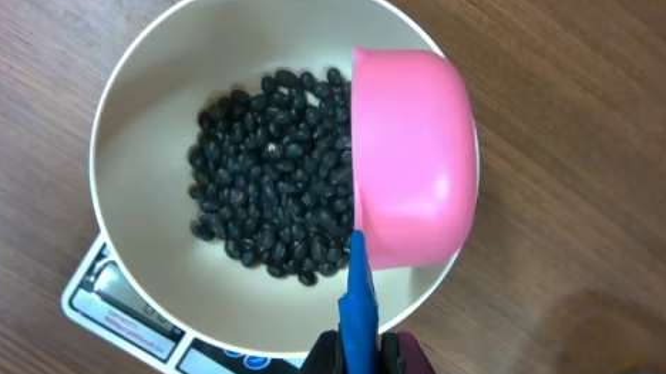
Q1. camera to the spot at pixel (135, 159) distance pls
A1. 0.225 metres

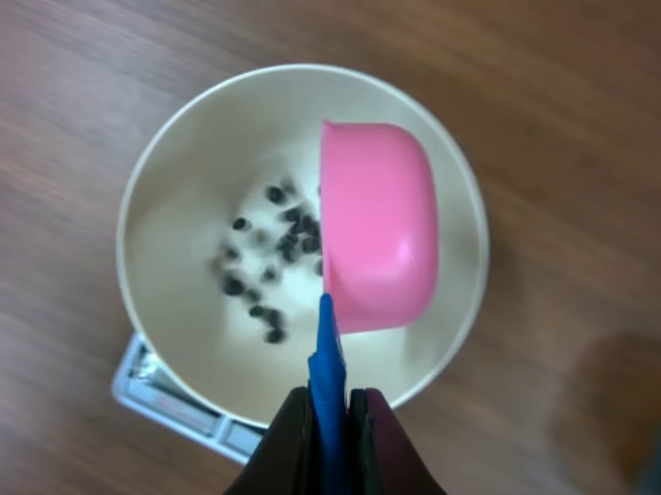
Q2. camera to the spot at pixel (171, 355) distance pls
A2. 0.211 metres

